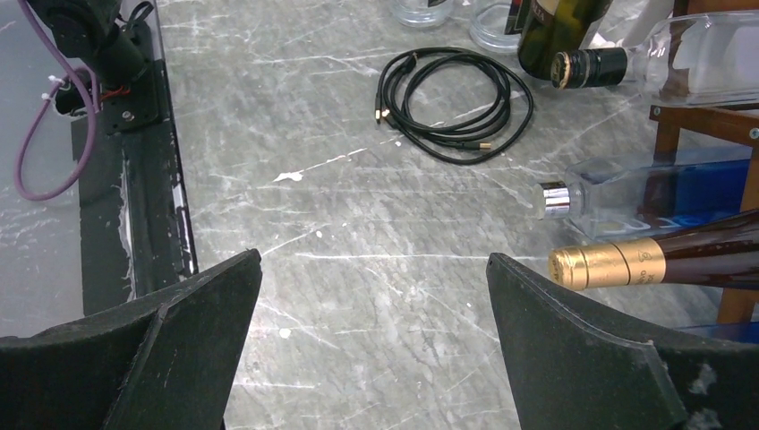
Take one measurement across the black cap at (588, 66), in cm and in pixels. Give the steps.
Real size ≈ 2.8 cm
Endpoints: (588, 49), (590, 87)
Apparent size = sqrt((590 - 588)^2 + (87 - 49)^2) = 38 px
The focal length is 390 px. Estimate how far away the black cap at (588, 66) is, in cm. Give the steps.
Distance from the camera = focal length * real size / apparent size = 390 * 2.8 / 38 = 28.7 cm
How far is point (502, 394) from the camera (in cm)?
34.5
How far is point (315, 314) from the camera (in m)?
0.39
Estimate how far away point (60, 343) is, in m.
0.06
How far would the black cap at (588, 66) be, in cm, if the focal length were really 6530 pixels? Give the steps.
Distance from the camera = focal length * real size / apparent size = 6530 * 2.8 / 38 = 481.2 cm
